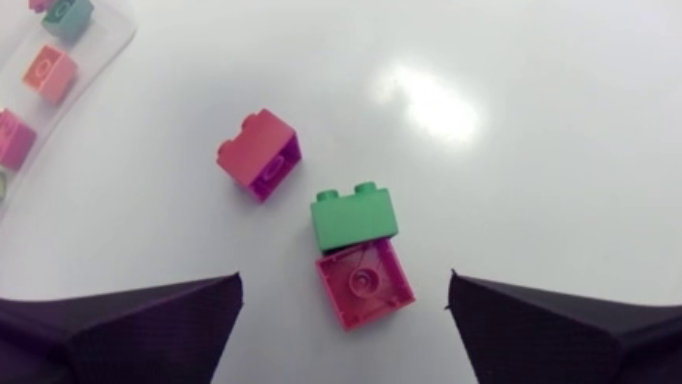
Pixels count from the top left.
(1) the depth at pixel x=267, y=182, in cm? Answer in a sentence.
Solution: Pixel x=267, y=182 is at a depth of 16.4 centimeters.
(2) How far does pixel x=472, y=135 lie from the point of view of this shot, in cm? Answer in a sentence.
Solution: The depth of pixel x=472, y=135 is 18.1 centimeters.
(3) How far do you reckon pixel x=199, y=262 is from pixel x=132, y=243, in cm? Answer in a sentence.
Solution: Measured point to point, pixel x=199, y=262 and pixel x=132, y=243 are 4.1 centimeters apart.
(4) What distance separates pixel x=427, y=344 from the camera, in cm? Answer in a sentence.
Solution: Relative to the camera, pixel x=427, y=344 sits at a depth of 15.5 centimeters.
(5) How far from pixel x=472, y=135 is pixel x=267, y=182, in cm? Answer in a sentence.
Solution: The direct distance between pixel x=267, y=182 and pixel x=472, y=135 works out to 11.0 centimeters.
